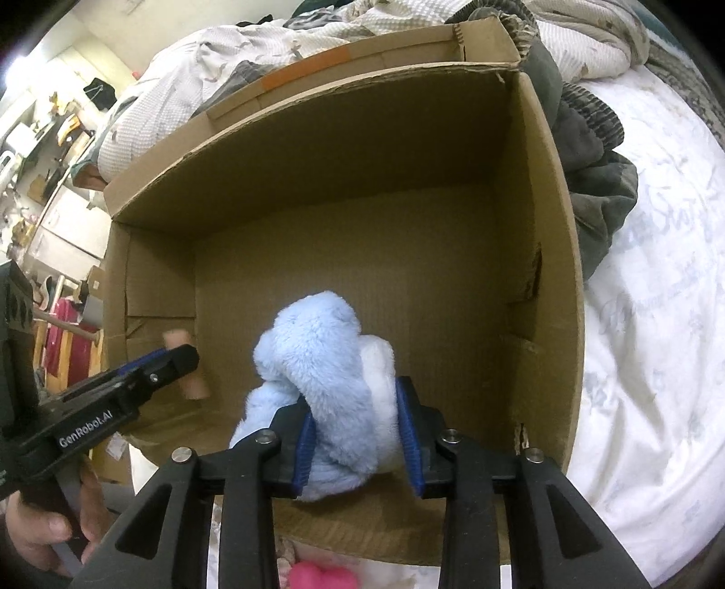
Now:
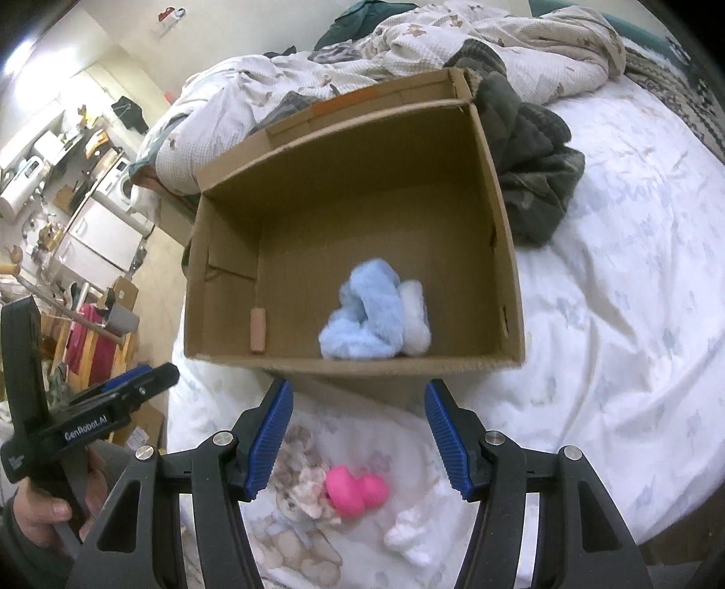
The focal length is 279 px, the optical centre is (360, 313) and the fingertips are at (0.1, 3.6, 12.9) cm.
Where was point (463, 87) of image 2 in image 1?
[485, 47]
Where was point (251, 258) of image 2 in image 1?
[186, 288]
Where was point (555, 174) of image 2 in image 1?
[612, 199]
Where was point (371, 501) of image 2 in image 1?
out of view
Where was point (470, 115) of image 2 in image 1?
[517, 88]
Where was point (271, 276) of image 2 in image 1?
[210, 313]
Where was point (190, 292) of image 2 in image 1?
[109, 353]
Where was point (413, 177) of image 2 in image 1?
[397, 182]
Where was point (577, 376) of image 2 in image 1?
[590, 475]
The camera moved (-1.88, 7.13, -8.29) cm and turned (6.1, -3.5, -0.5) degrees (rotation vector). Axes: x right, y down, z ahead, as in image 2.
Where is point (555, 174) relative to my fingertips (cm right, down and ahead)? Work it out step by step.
Same point in image 1: (612, 199)
Lens distortion: too large to triangulate
Depth by eye ≈ 18.8 cm
Right of the camera ≈ 18.2 cm
Down from the camera ≈ -13.0 cm
Offset = (right, down, depth) - fingertips = (18.2, -13.0, 18.8) - (0.1, 3.6, 12.9) = (18.1, -16.6, 5.9) cm
Between the fingers? no
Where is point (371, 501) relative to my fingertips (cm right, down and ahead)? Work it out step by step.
Same point in image 1: out of view, so can't triangulate
Depth by eye ≈ 18.5 cm
Right of the camera ≈ 0.9 cm
Down from the camera ≈ 14.8 cm
Offset = (right, down, depth) - fingertips = (0.9, 14.8, 18.5) - (0.1, 3.6, 12.9) = (0.8, 11.2, 5.6) cm
Between the fingers? no
